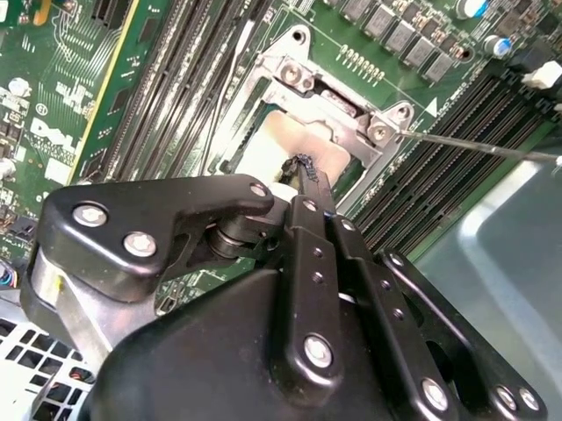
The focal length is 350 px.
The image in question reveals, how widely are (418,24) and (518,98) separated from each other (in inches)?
2.12

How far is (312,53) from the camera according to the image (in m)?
0.144

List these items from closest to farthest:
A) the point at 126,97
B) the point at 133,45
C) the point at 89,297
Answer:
the point at 89,297
the point at 133,45
the point at 126,97

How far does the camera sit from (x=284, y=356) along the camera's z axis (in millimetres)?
62

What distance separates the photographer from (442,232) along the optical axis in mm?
185

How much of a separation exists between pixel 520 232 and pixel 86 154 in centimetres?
19.0

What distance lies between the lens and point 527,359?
0.405 ft

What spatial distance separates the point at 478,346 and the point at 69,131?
0.609 feet

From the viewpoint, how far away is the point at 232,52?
143mm

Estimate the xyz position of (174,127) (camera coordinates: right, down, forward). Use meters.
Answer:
(-0.048, -0.037, 0.159)

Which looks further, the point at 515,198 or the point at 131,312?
the point at 515,198

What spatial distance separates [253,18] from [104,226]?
4.19 inches

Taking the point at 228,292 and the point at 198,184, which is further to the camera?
the point at 198,184

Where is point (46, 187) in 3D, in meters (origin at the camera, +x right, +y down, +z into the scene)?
(-0.121, -0.011, 0.179)

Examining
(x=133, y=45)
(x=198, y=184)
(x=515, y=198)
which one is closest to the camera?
(x=198, y=184)

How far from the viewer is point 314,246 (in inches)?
3.88

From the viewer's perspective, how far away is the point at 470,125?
0.154 metres

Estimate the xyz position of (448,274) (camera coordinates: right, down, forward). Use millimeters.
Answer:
(84, 34, 173)

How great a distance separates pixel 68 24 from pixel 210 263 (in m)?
0.117

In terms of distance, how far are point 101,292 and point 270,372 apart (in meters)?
0.037

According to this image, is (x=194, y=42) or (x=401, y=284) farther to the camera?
(x=194, y=42)

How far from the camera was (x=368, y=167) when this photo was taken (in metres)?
0.163

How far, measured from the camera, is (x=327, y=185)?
156 millimetres
